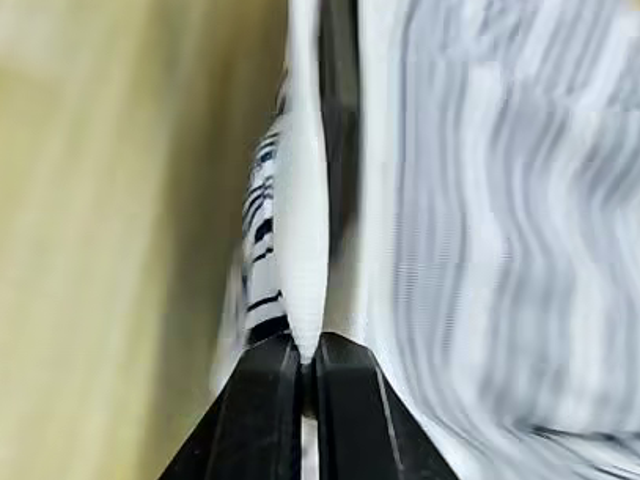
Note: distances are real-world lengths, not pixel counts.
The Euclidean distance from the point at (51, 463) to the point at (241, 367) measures 0.116 meters.
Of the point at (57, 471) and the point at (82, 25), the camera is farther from the point at (82, 25).
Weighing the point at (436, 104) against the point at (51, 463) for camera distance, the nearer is the point at (51, 463).
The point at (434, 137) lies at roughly 0.223 meters from the camera.
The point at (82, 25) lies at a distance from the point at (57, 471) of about 0.194 meters.
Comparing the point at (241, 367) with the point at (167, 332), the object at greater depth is the point at (167, 332).
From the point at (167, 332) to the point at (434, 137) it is 0.142 meters.
